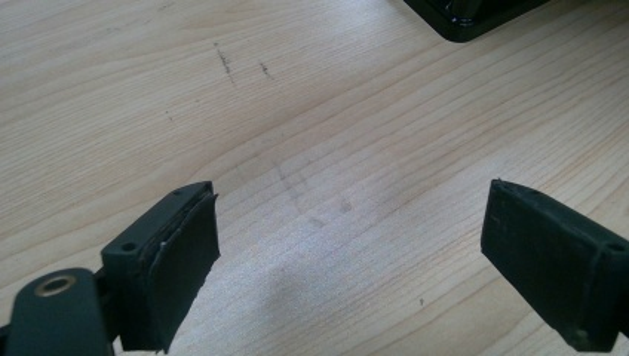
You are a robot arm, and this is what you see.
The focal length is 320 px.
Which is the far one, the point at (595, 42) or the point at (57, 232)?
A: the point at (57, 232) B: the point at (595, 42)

B

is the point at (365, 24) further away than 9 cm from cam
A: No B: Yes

B

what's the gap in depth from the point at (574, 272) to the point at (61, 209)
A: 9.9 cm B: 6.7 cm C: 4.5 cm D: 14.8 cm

A

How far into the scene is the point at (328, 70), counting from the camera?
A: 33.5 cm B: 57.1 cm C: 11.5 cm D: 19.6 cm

D

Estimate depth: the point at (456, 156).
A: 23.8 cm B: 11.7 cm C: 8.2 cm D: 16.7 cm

D

